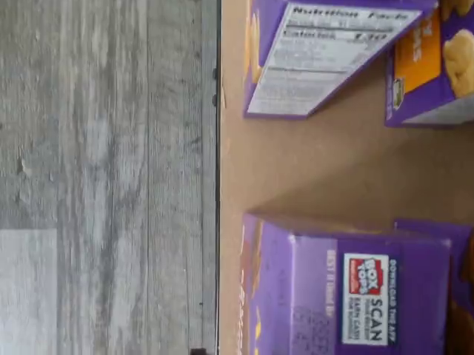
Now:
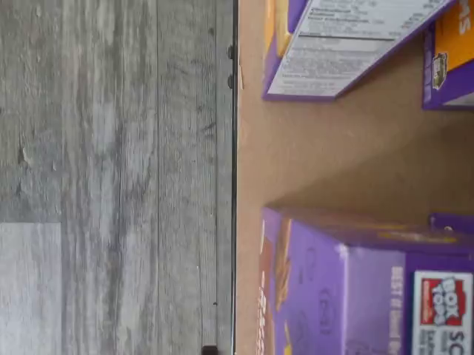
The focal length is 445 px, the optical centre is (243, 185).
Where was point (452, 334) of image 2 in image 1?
[373, 301]
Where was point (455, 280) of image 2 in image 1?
[375, 260]
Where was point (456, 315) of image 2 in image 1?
[376, 286]
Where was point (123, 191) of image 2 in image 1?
[115, 199]
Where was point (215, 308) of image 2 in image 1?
[201, 307]
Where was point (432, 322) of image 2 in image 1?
[358, 292]
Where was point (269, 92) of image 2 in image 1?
[248, 110]
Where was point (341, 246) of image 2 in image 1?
[290, 235]
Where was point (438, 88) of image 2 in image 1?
[397, 108]
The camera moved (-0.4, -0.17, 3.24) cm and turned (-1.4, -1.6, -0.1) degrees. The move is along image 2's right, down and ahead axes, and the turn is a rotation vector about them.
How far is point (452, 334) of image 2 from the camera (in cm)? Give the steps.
Match in image 1: (373, 301)
Lens distortion: small
With the camera's turn undone = (373, 301) rotated by (1.4, 1.6, 0.1) degrees = (386, 291)
Disparity in x = 386 - 452 = -66 px
Pixels from centre = 386 - 243 = 143 px
Depth = (focal length * move right - pixels from centre * move ahead) / disparity = (445 * (-0.4) - 143 * 3.24) / (-66) = (-178 - 463.32) / (-66) = -641.32 / (-66) = 9.7 cm
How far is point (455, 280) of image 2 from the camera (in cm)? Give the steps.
Match in image 1: (375, 260)
Lens distortion: small
With the camera's turn undone = (375, 260) rotated by (1.4, 1.6, 0.1) degrees = (388, 250)
Disparity in x = 388 - 455 = -67 px
Pixels from centre = 388 - 243 = 145 px
Depth = (focal length * move right - pixels from centre * move ahead) / disparity = (445 * (-0.4) - 145 * 3.24) / (-67) = (-178 - 469.8) / (-67) = -647.8 / (-67) = 9.7 cm
